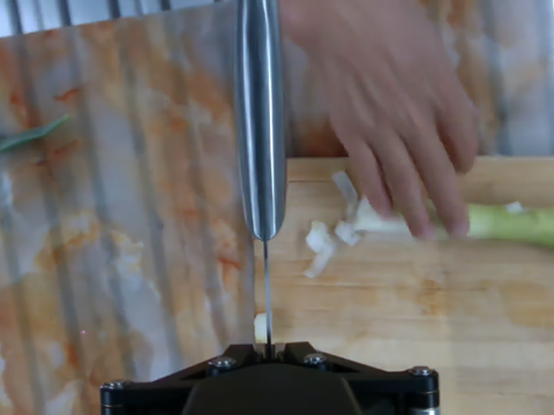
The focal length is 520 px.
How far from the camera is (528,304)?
40.0 centimetres

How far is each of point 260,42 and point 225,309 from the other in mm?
307

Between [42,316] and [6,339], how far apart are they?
0.122 feet

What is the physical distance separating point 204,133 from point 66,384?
0.241 metres

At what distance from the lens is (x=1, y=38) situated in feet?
1.369

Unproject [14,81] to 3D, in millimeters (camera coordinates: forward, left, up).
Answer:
(419, 210, 101)

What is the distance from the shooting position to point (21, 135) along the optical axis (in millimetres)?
407

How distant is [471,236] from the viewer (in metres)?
0.397

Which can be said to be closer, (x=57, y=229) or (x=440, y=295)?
(x=440, y=295)

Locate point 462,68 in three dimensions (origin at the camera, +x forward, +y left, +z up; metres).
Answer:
(0.403, -0.142, 0.107)

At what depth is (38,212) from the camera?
42.7cm

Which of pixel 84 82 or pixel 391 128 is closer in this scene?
pixel 391 128

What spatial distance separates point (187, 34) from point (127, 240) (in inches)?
6.75

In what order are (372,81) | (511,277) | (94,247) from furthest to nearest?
(94,247) → (511,277) → (372,81)

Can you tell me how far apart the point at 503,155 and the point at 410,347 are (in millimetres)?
166

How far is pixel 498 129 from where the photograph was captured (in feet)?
1.331

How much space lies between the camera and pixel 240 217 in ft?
1.377

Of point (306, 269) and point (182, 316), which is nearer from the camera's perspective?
point (306, 269)

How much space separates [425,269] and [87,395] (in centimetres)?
29.7

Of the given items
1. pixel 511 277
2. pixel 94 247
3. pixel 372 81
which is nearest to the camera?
pixel 372 81

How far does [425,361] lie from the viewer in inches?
15.91

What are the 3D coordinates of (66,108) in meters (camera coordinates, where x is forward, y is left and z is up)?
(0.420, 0.169, 0.079)

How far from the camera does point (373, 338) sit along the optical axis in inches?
15.93
